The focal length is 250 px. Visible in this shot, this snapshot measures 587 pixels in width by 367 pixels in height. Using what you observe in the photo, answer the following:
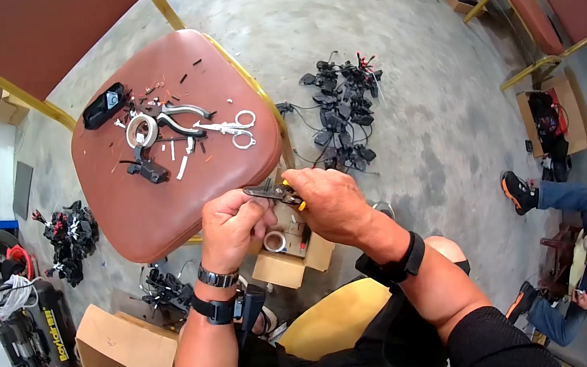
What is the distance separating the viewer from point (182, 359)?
0.260m

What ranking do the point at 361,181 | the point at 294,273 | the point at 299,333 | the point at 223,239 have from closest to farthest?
the point at 223,239
the point at 299,333
the point at 294,273
the point at 361,181

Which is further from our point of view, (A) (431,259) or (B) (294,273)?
(B) (294,273)

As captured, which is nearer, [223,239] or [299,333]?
[223,239]

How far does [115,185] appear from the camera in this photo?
0.347m

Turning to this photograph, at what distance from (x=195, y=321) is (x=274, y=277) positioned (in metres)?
0.394

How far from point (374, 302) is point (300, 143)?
1.819 feet

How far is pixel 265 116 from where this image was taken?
37.4 cm

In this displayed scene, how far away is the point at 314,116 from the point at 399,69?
0.426 meters

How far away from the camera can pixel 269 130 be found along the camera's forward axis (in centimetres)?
37.3

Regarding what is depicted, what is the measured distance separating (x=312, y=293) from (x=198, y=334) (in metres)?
0.547

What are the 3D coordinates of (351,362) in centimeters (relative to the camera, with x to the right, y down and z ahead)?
(12.7, 36.0, 39.3)

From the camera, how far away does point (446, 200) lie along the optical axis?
81.6cm

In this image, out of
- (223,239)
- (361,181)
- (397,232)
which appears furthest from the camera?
(361,181)

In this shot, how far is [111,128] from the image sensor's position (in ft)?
1.218

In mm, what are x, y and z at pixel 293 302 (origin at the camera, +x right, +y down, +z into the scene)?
(8, 392, 750)

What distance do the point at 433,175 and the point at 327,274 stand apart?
535mm

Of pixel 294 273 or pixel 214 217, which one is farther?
pixel 294 273

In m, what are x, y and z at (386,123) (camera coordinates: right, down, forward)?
(0.342, -0.217, 0.837)

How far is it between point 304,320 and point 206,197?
38.9 centimetres

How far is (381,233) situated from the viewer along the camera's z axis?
301 mm

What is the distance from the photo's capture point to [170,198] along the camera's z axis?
353mm

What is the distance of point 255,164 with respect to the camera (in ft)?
1.215
